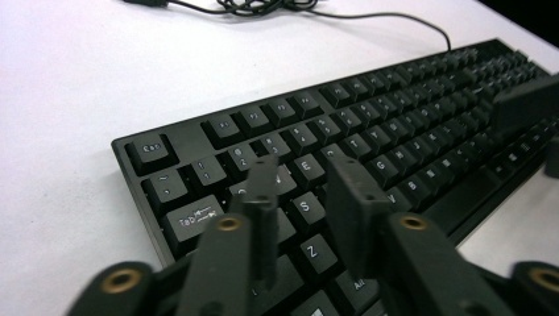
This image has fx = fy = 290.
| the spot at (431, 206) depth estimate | 0.154 m. |
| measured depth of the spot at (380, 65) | 0.271 m. |
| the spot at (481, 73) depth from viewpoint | 0.262 m. |
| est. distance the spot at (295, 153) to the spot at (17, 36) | 0.191 m. |
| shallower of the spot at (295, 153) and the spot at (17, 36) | The spot at (295, 153). |
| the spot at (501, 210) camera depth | 0.193 m. |
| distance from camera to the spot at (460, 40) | 0.365 m. |
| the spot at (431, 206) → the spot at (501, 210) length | 0.080 m. |
